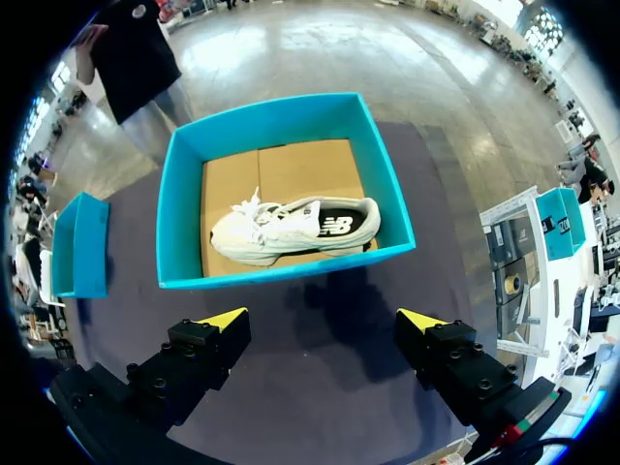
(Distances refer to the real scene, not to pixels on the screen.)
- straight-line distance the spot at pixel (x=348, y=305) to the spot at pixel (x=364, y=209): 18.1 centimeters
- the spot at pixel (x=460, y=117) or the spot at pixel (x=348, y=305) farther away: the spot at pixel (x=460, y=117)
- the spot at pixel (x=313, y=117) depth (from camera): 35.4 centimeters
- the spot at pixel (x=195, y=346) depth value: 6.1 centimeters
